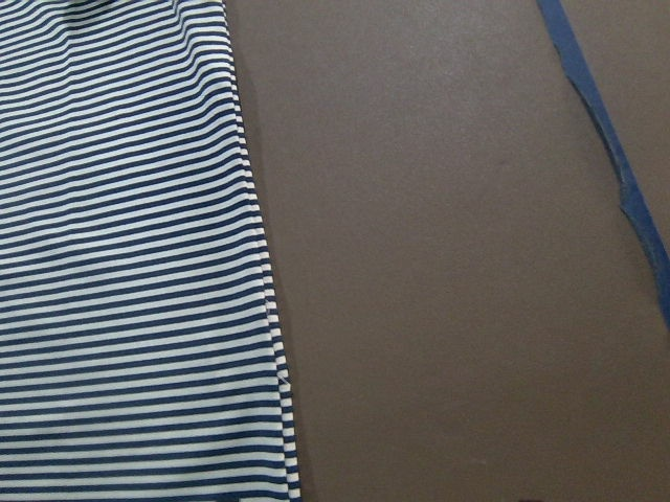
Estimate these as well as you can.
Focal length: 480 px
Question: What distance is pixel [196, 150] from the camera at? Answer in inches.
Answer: 10.3

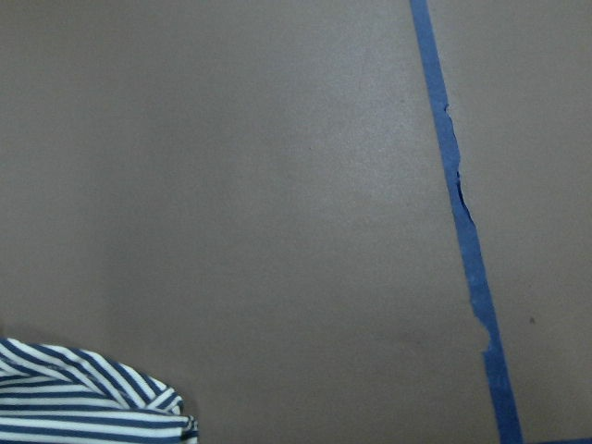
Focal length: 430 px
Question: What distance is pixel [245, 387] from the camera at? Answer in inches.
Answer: 8.3

